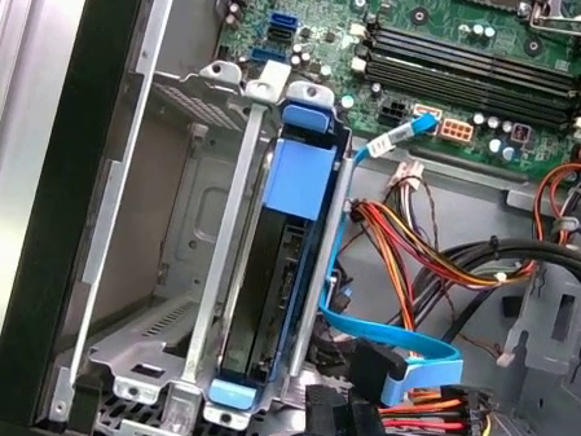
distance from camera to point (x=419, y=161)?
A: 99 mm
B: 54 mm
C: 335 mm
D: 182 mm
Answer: C
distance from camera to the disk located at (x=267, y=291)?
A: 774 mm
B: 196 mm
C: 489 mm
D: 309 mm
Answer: B
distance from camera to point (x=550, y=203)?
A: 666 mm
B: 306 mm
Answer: B
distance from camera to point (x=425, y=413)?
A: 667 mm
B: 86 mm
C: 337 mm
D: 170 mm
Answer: D
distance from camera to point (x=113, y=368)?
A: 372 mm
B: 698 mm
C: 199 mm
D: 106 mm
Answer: C
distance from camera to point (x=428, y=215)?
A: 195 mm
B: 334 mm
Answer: B
